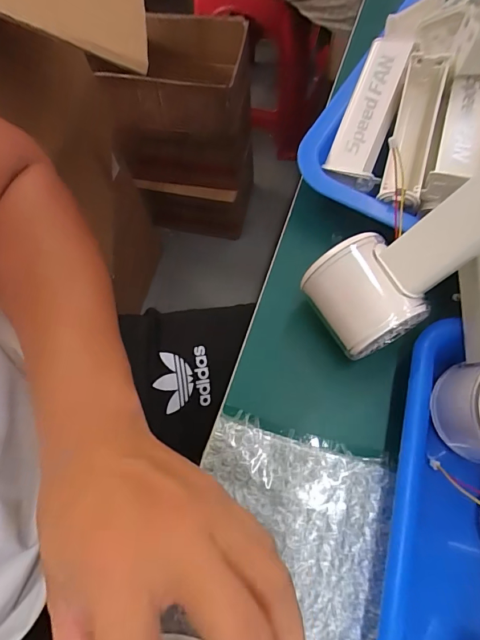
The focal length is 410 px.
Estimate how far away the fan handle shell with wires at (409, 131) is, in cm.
27.8
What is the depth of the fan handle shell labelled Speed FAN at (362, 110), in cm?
28.7
